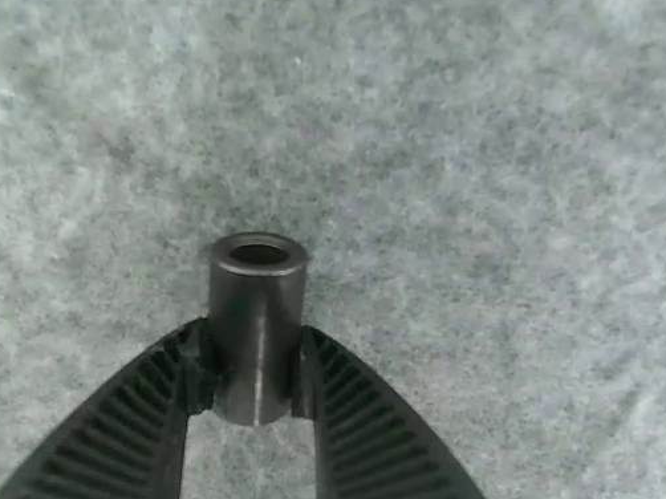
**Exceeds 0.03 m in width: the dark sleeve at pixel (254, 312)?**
no

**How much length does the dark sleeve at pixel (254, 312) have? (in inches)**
It's 1.6 in long.

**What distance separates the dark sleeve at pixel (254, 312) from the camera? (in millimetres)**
The depth is 114 mm.

